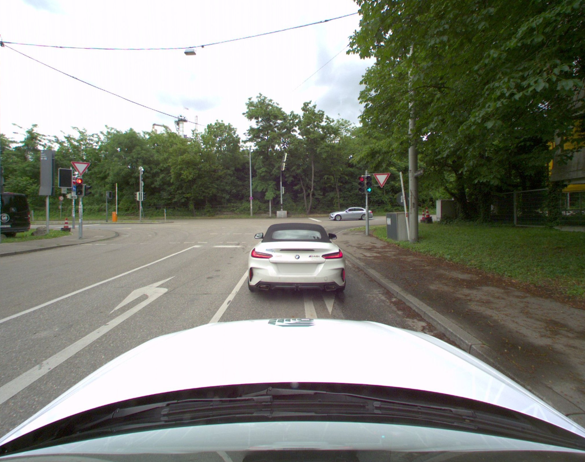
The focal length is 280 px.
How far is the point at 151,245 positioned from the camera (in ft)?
40.8

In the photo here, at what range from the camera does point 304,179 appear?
131 feet

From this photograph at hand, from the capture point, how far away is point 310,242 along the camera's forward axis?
5.21m

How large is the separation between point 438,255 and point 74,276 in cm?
974

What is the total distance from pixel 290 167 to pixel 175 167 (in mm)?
15878

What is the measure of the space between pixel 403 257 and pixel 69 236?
1777 cm

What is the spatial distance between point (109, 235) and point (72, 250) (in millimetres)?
6934

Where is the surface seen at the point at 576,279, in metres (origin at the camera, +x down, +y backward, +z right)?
(0.83, -5.14, 5.04)

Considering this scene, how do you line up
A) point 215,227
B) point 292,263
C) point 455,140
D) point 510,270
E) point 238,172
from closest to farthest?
1. point 292,263
2. point 510,270
3. point 455,140
4. point 215,227
5. point 238,172

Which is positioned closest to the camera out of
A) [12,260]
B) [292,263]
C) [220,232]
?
[292,263]

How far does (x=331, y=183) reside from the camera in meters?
42.2

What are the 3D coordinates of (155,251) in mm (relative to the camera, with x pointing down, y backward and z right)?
(749, -10753, -5306)

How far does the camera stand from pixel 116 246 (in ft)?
40.8

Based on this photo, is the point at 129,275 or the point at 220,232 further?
the point at 220,232

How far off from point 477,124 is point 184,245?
1112 cm

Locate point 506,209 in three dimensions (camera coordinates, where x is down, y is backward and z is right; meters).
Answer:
(-1.57, -19.98, 15.07)

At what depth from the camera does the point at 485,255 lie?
782 centimetres

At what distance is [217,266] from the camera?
805 cm

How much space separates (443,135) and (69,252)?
43.3 feet

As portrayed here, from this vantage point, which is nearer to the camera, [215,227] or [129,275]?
[129,275]

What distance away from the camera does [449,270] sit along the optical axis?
6626mm

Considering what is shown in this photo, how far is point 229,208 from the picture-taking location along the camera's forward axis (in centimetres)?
4114
